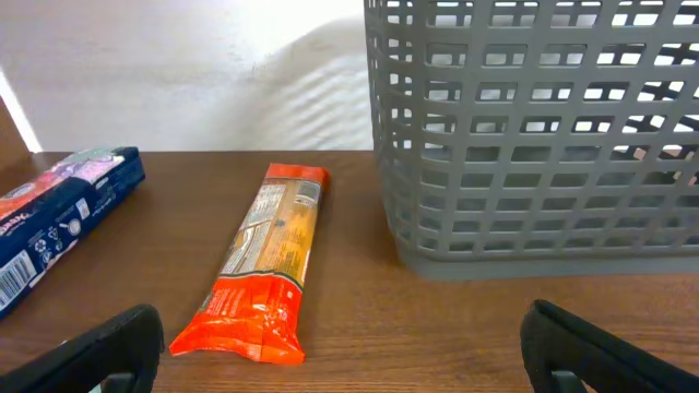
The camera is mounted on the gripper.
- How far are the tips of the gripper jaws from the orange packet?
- 19.4 cm
